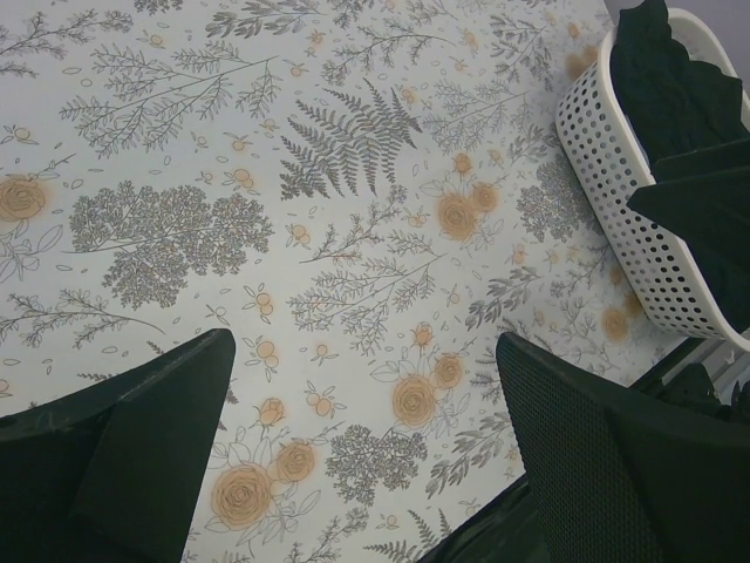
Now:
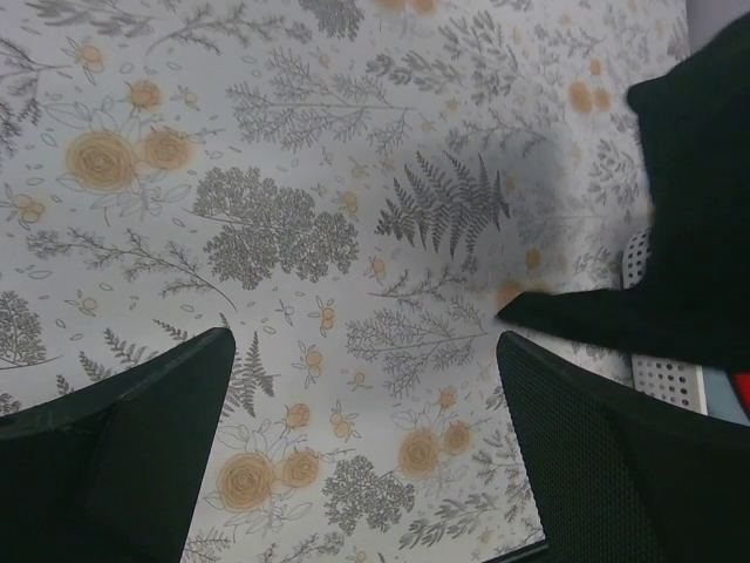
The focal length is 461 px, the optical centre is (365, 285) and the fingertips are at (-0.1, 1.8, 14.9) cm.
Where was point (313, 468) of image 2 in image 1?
[308, 456]
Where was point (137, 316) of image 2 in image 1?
[58, 377]
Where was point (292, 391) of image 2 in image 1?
[255, 389]
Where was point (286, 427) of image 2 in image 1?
[264, 427]
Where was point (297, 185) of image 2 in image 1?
[178, 183]
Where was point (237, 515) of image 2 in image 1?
[246, 530]
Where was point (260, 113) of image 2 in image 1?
[108, 122]
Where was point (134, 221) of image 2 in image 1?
[14, 284]
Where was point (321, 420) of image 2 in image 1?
[298, 406]
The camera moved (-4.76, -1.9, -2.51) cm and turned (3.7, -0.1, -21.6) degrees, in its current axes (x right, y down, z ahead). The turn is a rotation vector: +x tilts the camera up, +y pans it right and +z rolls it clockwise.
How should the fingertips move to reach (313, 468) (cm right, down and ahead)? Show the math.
In image 1: (308, 456)
Lens distortion: small
Corrected for the turn = (308, 456) rotated by (-3.7, 0.1, 21.6) degrees = (241, 456)
Shift in x = 241 - 313 = -72 px
Pixels from centre = 241 - 365 = -124 px
Depth = (focal length * move right - pixels from centre * move ahead) / shift = (461 * (-4.76) - (-124) * (-2.51)) / (-72) = (-2194.36 - 311.24) / (-72) = -2505.6 / (-72) = 34.8 cm
Right of the camera = (x - centre x) * depth / focal length = (313 - 365) * 34.8 / 461 = -3.9 cm
Down from the camera = (y - centre y) * depth / focal length = (468 - 285) * 34.8 / 461 = 13.8 cm
Offset = (right, down, depth) - fingertips = (-3.9, 13.8, 34.8) - (-0.1, 1.8, 14.9) = (-3.8, 12.0, 19.9) cm
Is that point where the fingertips would close? no
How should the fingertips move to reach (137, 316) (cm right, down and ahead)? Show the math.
In image 1: (58, 377)
Lens distortion: small
Corrected for the turn = (58, 377) rotated by (-3.7, 0.1, 21.6) degrees = (39, 287)
Shift in x = 39 - 137 = -98 px
Pixels from centre = 39 - 365 = -326 px
Depth = (focal length * move right - pixels from centre * move ahead) / shift = (461 * (-4.76) - (-326) * (-2.51)) / (-98) = (-2194.36 - 818.26) / (-98) = -3012.62 / (-98) = 30.7 cm
Right of the camera = (x - centre x) * depth / focal length = (137 - 365) * 30.7 / 461 = -15.2 cm
Down from the camera = (y - centre y) * depth / focal length = (316 - 285) * 30.7 / 461 = 2.1 cm
Offset = (right, down, depth) - fingertips = (-15.2, 2.1, 30.7) - (-0.1, 1.8, 14.9) = (-15.1, 0.3, 15.8) cm
Is that point where the fingertips would close? no
